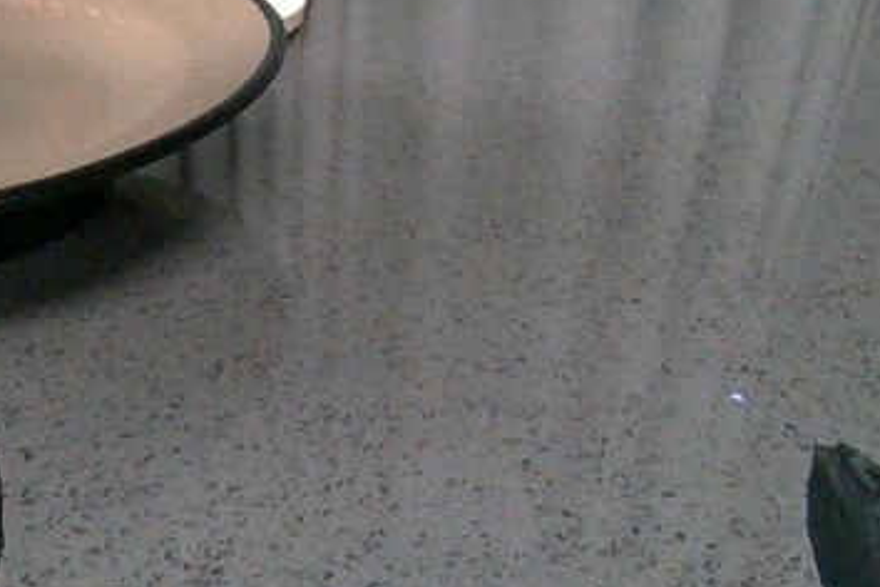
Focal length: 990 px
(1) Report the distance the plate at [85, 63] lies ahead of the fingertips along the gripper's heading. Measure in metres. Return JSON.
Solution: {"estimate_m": 0.248}
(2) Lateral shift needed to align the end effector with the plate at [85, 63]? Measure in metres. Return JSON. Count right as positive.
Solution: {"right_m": -0.083}
